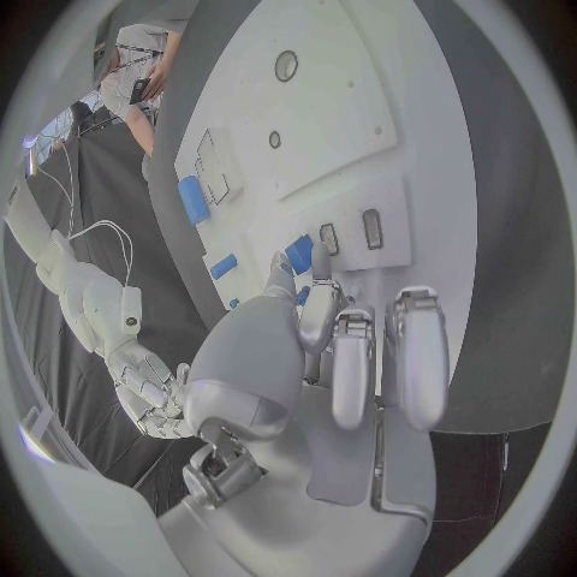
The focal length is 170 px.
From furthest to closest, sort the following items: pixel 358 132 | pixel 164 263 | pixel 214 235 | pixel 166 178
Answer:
1. pixel 164 263
2. pixel 166 178
3. pixel 214 235
4. pixel 358 132

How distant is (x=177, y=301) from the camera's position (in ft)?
2.997

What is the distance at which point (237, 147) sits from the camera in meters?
0.147

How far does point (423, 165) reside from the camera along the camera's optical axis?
7.1cm

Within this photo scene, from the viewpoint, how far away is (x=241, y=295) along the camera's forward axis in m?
0.260

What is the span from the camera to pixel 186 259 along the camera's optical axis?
1.404 feet

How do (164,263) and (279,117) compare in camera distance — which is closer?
(279,117)

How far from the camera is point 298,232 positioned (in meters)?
0.150

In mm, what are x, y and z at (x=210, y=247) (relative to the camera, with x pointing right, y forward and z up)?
(-148, 279, 64)

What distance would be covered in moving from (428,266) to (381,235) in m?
0.043

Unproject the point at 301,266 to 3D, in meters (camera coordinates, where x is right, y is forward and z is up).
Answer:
(0.008, 0.132, 0.016)

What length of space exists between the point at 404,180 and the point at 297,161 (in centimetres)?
8.1

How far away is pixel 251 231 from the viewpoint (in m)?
0.195

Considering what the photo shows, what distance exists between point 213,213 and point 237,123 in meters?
0.126

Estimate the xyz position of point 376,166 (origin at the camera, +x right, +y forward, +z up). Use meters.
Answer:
(0.059, 0.091, 0.068)

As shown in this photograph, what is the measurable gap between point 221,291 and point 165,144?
30.9 cm

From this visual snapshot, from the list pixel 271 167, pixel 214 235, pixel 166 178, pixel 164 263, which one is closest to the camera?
pixel 271 167

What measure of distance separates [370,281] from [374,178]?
2.74 inches

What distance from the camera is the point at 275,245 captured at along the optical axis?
0.585 ft

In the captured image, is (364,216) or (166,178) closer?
(364,216)

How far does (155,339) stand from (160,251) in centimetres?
44.0

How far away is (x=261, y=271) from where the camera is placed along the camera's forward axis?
0.218 metres

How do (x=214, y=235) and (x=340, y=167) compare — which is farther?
(x=214, y=235)
